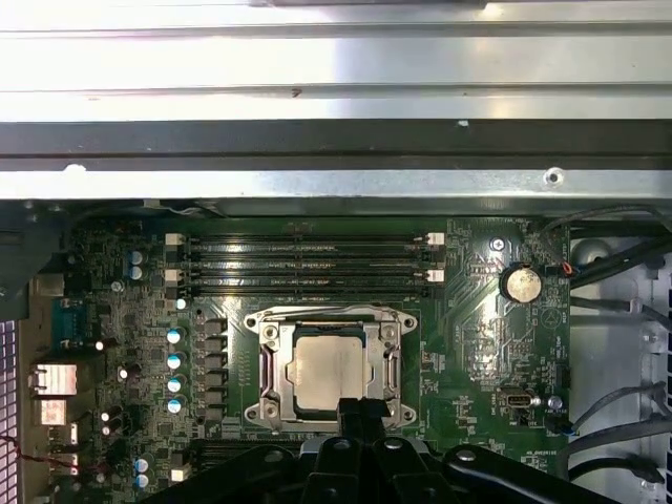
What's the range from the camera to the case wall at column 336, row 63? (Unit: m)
0.277m from the camera.
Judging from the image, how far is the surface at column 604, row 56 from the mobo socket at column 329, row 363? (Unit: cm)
About 26.5cm.
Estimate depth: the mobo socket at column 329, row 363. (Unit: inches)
About 9.7in from the camera.
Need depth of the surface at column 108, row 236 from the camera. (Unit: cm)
Somewhere near 25.5cm.
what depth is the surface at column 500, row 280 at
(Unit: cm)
Close to 25.0cm.
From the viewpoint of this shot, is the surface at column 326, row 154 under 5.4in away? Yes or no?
yes
